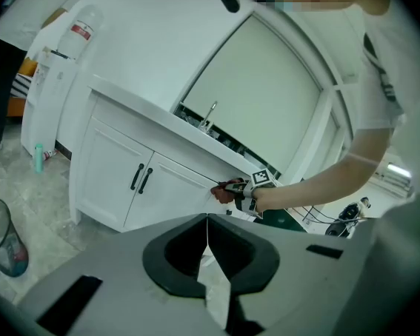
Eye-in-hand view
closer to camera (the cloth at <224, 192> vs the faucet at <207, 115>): cloth
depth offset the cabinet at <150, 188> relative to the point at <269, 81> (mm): -559
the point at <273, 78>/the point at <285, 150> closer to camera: point at <273, 78>
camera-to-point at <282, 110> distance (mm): 1113
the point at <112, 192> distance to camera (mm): 378
